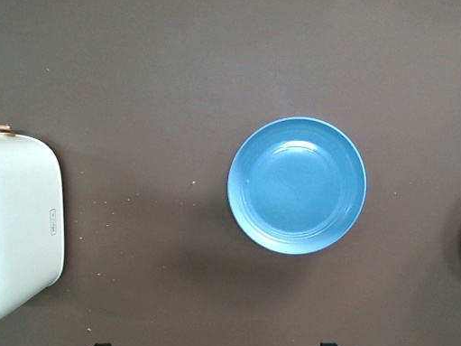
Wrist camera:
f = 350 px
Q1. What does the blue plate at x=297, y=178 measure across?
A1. 20 centimetres

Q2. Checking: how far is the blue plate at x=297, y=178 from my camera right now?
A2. 52 centimetres

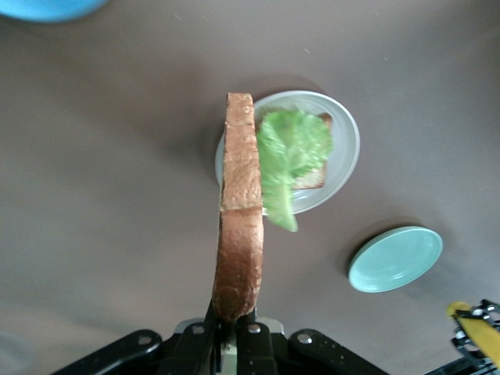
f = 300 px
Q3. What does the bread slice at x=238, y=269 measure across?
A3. 2 centimetres

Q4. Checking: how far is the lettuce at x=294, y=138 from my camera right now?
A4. 38 centimetres

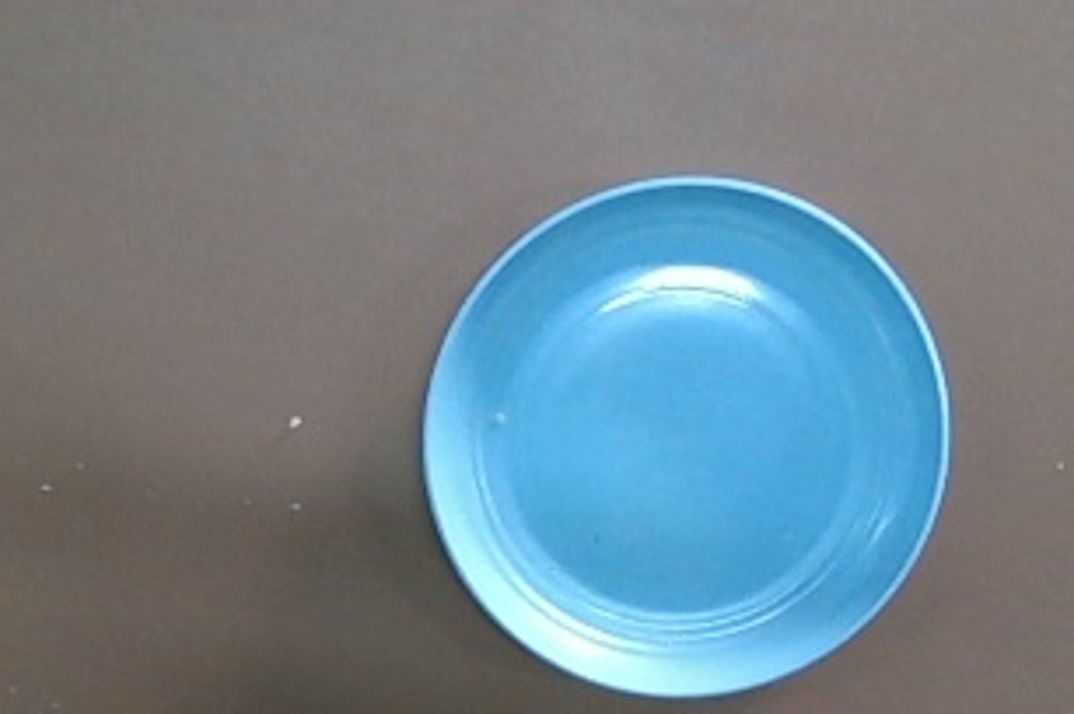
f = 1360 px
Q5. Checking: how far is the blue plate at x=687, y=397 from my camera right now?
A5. 53 centimetres

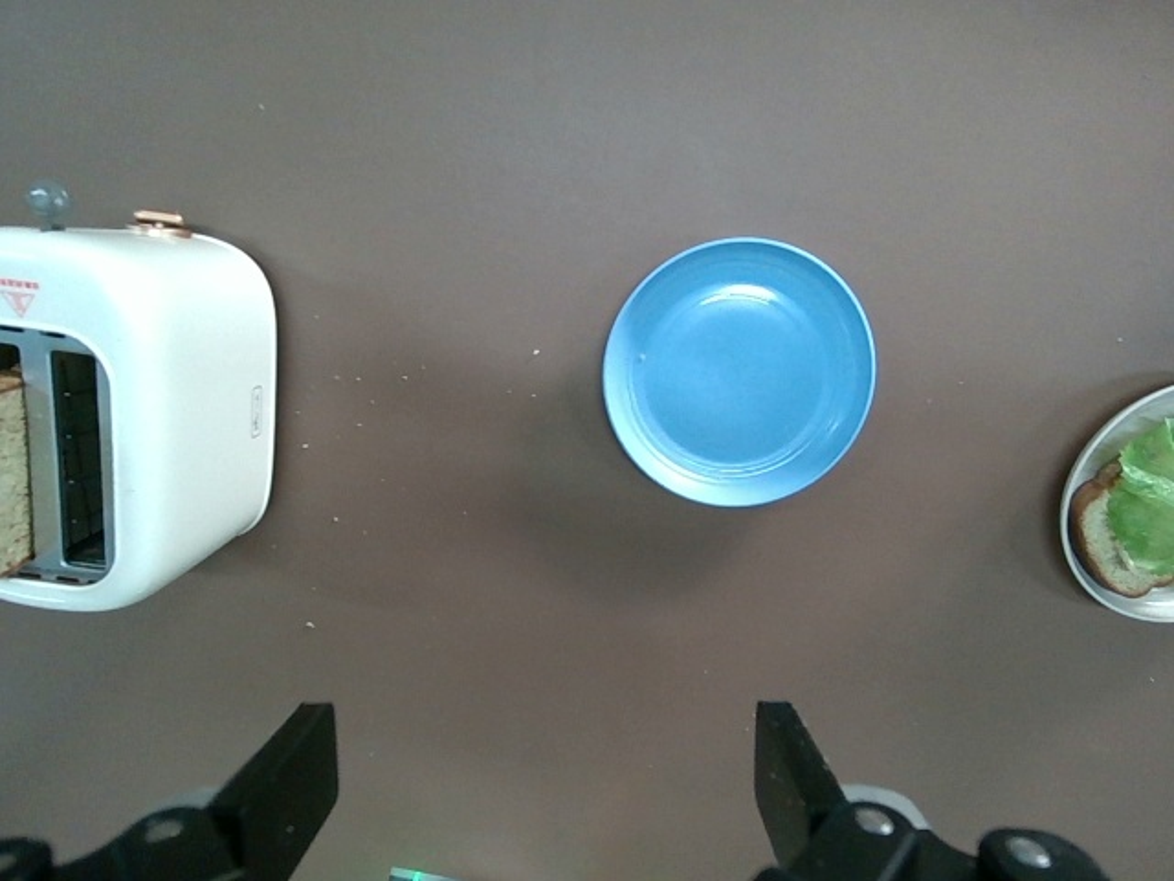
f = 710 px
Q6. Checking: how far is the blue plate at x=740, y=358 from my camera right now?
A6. 54 centimetres

